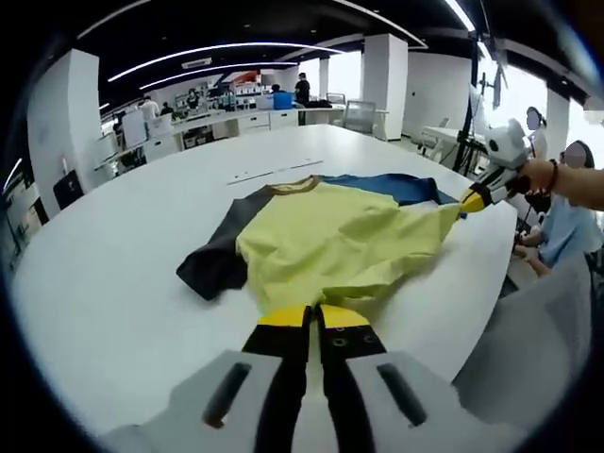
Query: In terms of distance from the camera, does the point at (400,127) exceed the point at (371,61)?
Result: Yes.
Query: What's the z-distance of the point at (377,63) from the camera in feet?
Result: 10.6 ft.
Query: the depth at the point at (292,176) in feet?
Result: 1.7 ft.
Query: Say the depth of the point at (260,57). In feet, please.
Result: 15.8 ft.
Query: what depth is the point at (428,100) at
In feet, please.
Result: 11.7 ft.
